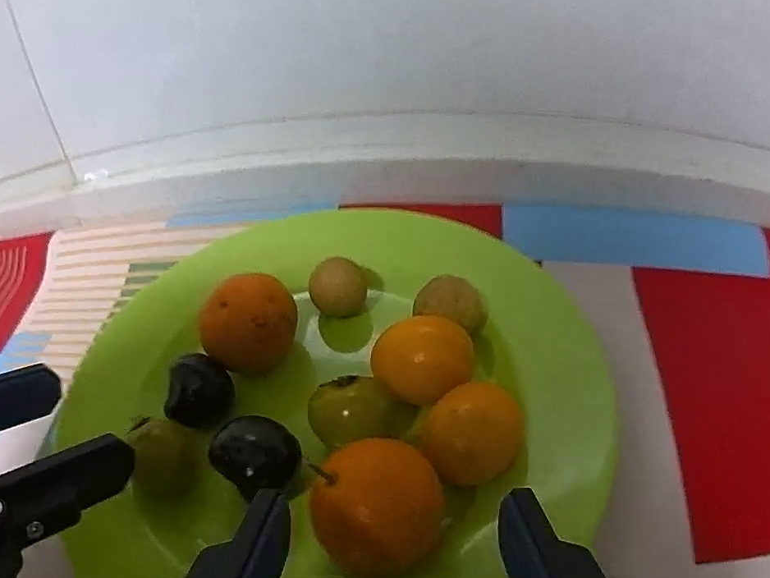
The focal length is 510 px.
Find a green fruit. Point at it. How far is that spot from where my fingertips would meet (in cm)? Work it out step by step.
Where the fingertips would meet: pixel (398, 503), depth ≈ 12.9 cm
Green fruit: pixel (352, 409), depth ≈ 16.5 cm
Forward = object depth - fingertip depth = 16.5 - 12.9 = 3.6 cm
Right of the fingertips ≈ -1.5 cm
Down from the fingertips ≈ -2.2 cm
Total distance = √(forward² + right² + down²) = √(3.6² + (-1.5)² + (-2.2)²) = 4.5 cm
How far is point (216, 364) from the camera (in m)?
0.185
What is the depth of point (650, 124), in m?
0.221
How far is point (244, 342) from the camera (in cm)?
18.6
